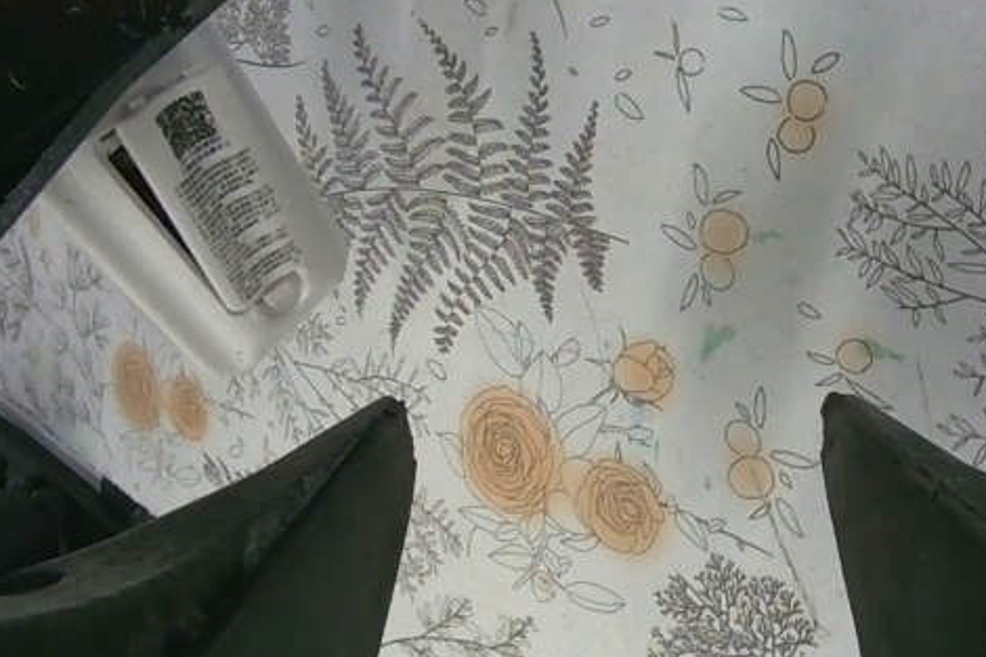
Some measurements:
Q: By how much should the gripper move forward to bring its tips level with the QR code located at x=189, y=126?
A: about 6.0cm
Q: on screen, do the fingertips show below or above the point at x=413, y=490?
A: above
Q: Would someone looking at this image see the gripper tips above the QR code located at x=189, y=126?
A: no
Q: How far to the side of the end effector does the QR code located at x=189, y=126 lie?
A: 8.5cm left
